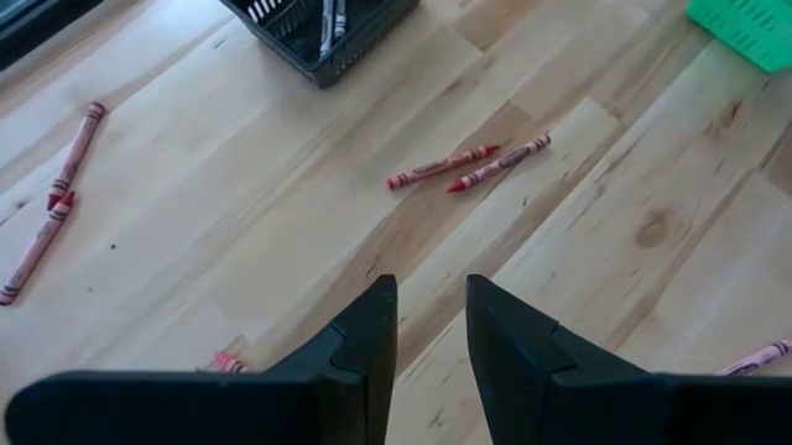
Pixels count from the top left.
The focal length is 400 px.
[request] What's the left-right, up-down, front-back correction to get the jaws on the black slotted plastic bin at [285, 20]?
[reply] 10.9 cm left, 10.5 cm up, 28.8 cm forward.
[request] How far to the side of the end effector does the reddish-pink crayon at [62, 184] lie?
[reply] 26.8 cm left.
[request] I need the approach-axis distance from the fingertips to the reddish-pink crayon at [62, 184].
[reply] 19.8 cm.
